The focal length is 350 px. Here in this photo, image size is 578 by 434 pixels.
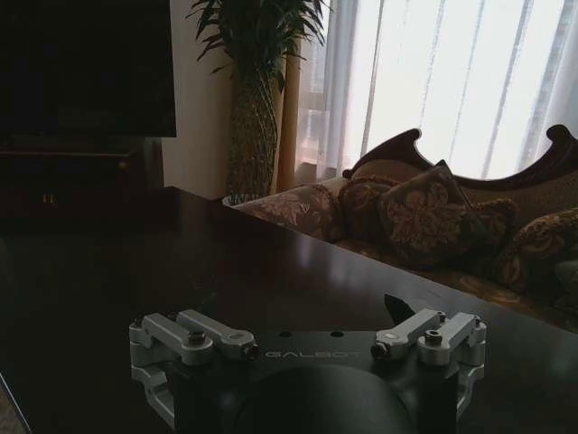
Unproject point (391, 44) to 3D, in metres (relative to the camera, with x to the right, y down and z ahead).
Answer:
(0.663, -1.087, 2.187)

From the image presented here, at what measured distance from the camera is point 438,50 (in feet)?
6.67

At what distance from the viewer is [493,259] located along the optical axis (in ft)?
4.29

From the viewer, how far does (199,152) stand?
284.6cm

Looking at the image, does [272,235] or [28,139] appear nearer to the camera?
[272,235]

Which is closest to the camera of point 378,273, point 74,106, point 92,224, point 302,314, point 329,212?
point 302,314

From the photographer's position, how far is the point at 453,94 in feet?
6.70

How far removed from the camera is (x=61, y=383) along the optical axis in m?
0.31

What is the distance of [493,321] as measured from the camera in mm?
422

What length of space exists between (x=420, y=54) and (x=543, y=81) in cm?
66.2

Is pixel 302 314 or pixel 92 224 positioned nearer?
pixel 302 314

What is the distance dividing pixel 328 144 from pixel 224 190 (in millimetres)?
1010

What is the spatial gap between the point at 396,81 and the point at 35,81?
7.090 ft

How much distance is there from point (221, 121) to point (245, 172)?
94.4cm

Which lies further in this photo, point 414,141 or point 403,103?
point 403,103

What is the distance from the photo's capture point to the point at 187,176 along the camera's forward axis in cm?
283.1

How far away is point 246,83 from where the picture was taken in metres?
2.01

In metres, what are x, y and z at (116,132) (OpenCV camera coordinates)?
(-1.077, -0.554, 2.244)

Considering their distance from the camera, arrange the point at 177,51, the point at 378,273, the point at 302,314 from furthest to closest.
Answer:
the point at 177,51
the point at 378,273
the point at 302,314

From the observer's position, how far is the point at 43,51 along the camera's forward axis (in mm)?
1990

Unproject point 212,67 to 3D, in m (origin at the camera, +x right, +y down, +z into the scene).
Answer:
(-0.553, -1.163, 2.696)

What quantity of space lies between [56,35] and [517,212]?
2478mm

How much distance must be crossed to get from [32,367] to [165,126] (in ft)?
7.18
